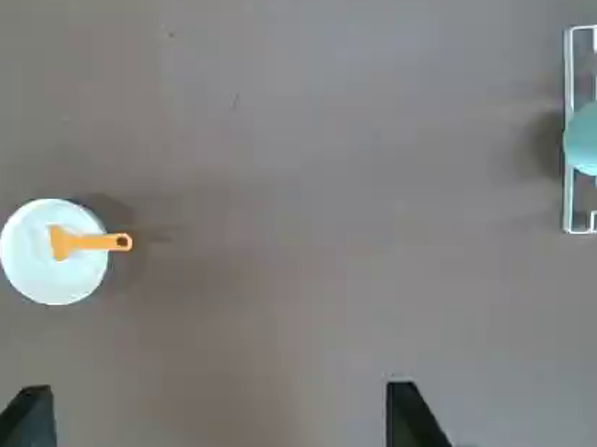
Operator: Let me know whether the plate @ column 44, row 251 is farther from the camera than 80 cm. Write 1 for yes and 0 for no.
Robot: 0
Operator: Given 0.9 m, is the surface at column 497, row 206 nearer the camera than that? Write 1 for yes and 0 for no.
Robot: 1
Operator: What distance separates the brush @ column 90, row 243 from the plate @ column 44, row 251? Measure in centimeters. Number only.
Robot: 6.5
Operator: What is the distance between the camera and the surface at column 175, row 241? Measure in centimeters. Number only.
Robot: 64.7
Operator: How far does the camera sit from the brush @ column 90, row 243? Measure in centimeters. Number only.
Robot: 60.5
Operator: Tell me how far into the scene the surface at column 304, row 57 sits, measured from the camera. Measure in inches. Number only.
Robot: 24.0
